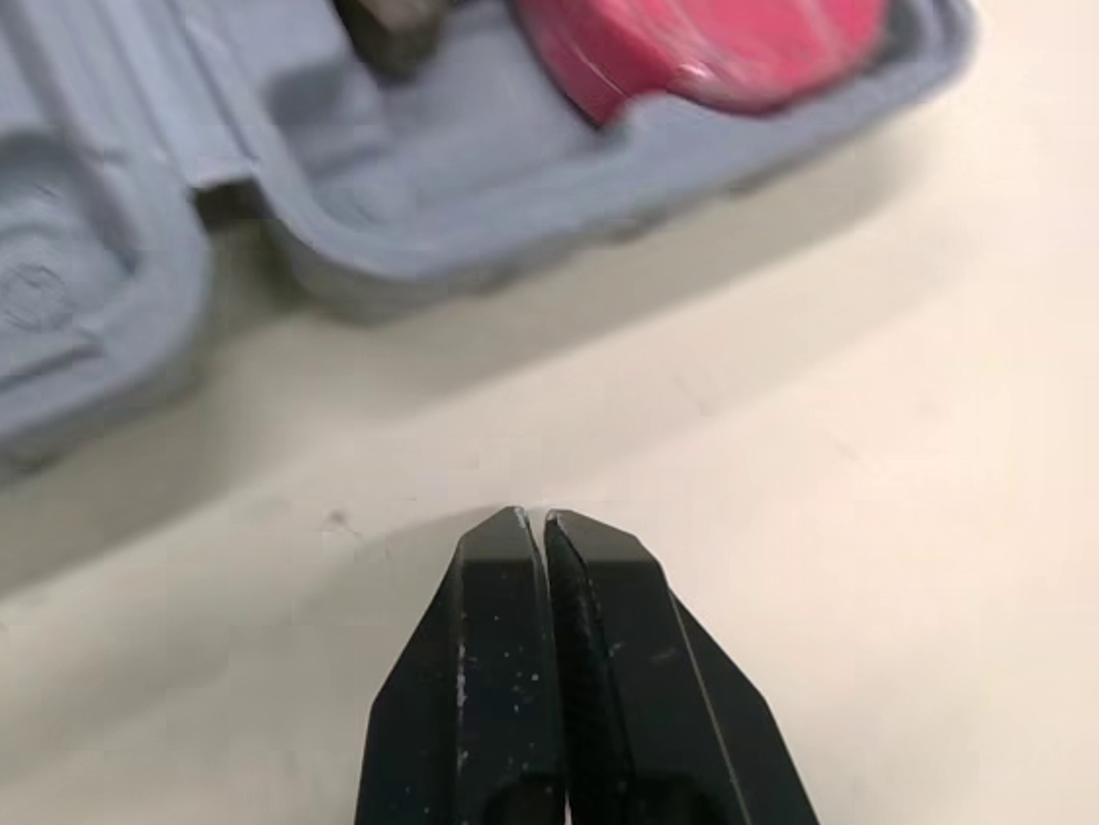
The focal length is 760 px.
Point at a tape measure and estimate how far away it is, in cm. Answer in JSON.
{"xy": [693, 42], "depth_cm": 10.5}
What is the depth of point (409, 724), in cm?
6.3
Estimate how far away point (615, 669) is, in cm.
6.4
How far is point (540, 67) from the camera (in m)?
0.119
